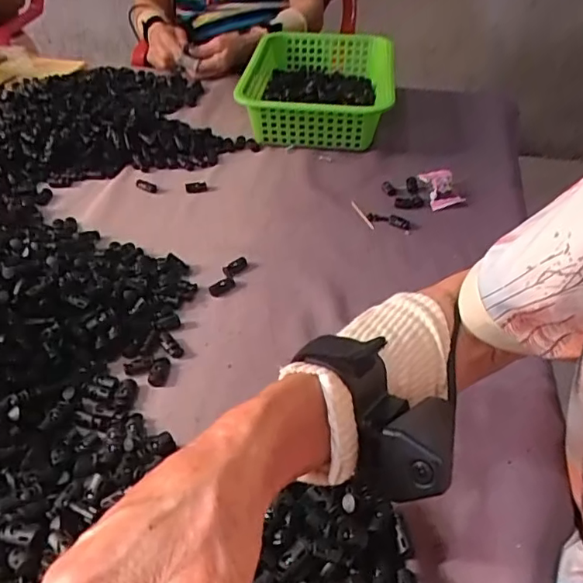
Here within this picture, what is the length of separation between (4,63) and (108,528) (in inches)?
40.48

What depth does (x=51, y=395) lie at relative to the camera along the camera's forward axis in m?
0.455

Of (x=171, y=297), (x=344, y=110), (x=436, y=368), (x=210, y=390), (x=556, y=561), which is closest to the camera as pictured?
(x=436, y=368)

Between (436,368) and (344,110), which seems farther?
(344,110)

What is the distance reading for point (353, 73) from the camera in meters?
0.959

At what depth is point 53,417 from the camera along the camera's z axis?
0.440 meters

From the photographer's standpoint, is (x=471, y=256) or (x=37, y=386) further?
(x=471, y=256)

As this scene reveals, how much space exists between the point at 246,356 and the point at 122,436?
133mm

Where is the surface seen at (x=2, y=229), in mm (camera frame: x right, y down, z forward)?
(-299, -65, 571)

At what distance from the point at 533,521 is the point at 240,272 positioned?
0.357 metres

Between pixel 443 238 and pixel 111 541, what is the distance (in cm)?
55.2

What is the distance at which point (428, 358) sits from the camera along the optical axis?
0.321m

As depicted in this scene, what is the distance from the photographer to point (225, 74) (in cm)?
101.5

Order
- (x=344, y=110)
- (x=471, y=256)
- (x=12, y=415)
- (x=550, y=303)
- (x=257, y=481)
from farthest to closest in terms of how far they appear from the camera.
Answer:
1. (x=344, y=110)
2. (x=471, y=256)
3. (x=12, y=415)
4. (x=550, y=303)
5. (x=257, y=481)

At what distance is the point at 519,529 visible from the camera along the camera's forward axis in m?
0.375

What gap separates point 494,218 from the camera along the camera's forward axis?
681mm

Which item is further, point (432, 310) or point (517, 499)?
point (517, 499)

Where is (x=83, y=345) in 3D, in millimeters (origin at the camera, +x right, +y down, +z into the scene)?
(-185, 48, 490)

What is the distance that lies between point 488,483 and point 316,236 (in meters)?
0.341

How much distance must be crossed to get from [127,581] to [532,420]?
15.10 inches

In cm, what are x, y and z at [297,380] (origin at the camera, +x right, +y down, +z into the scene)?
(0.3, 4.1, 25.4)

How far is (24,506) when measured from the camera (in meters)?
0.360

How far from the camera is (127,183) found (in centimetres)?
72.3
